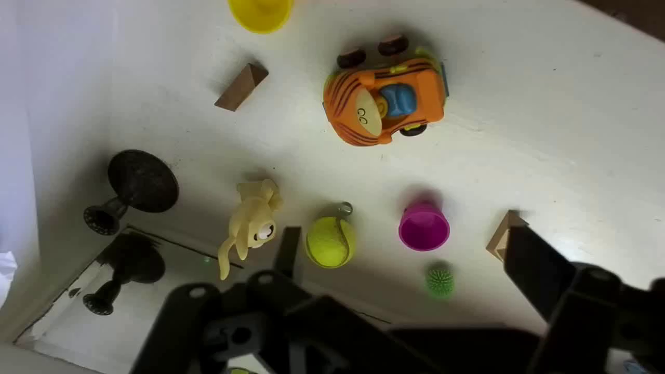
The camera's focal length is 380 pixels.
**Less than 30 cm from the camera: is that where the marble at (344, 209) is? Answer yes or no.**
no

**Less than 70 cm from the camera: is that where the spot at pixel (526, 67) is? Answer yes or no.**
yes

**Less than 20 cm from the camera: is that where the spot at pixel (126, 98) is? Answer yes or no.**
no

